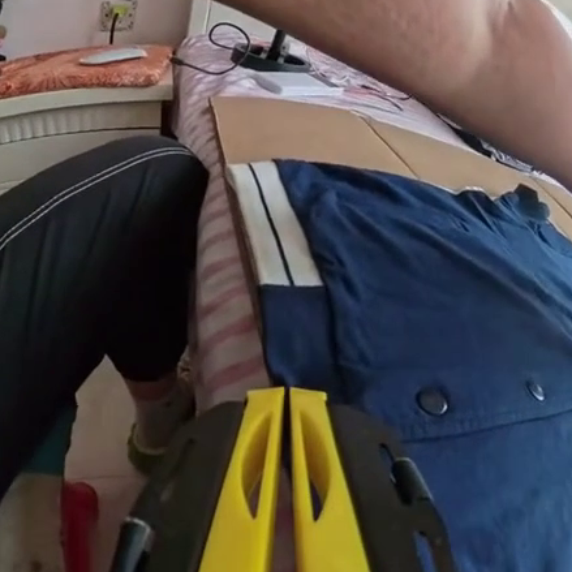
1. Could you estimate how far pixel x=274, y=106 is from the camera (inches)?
About 26.0 in
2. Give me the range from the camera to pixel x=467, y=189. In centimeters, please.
About 57.9 cm
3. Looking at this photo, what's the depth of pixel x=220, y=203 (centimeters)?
About 39.6 cm
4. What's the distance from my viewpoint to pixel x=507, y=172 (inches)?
About 33.0 in
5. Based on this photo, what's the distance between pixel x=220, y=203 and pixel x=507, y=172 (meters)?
About 0.789 m
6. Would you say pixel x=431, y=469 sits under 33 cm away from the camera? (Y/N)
Y
